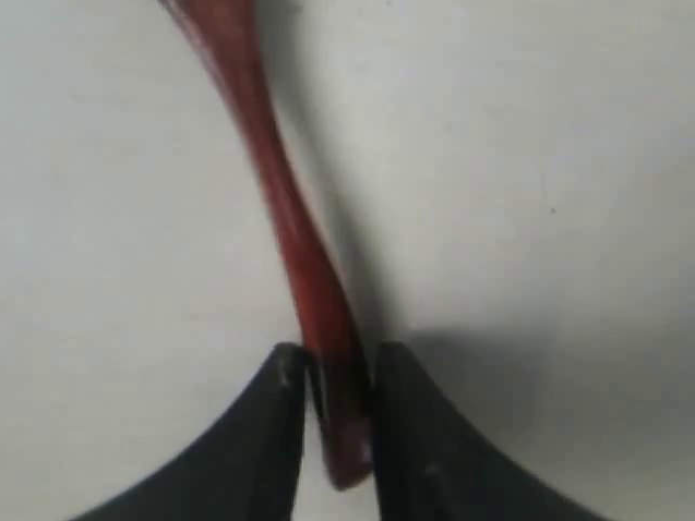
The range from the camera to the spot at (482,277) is 13.2 centimeters.
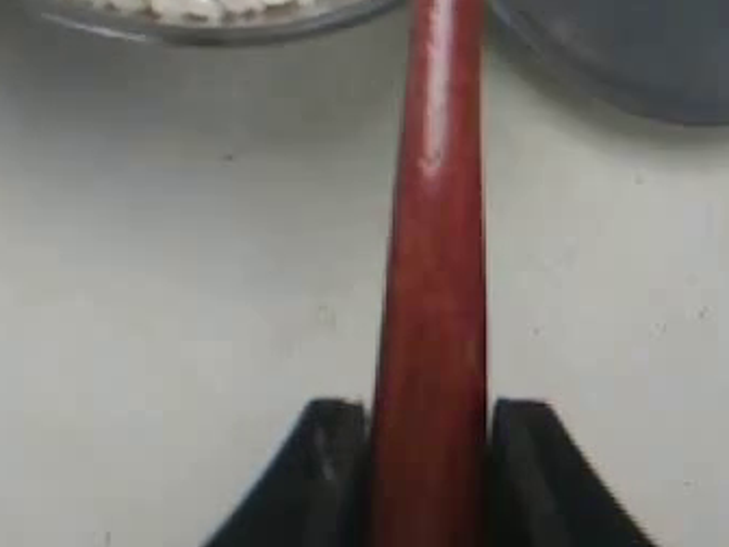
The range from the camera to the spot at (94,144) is 20.5 centimeters.
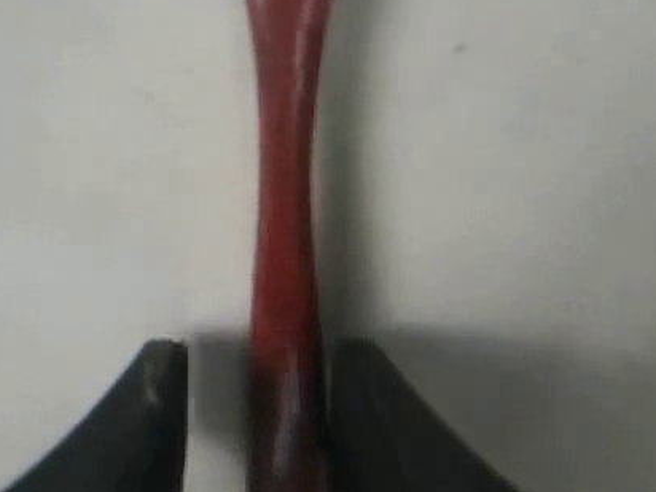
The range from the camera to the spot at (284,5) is 9.5 centimeters.
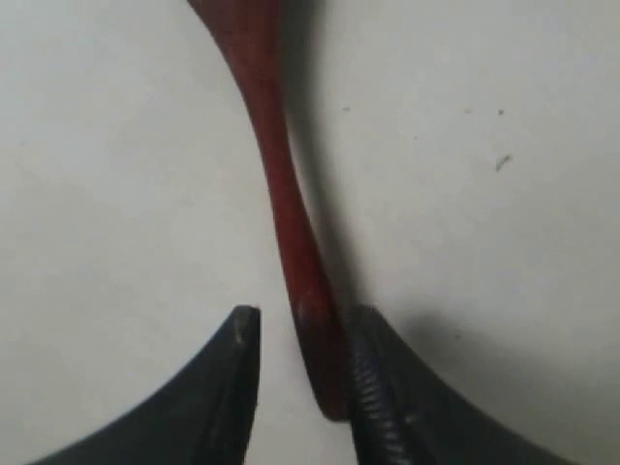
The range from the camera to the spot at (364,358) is 9.7 centimeters.
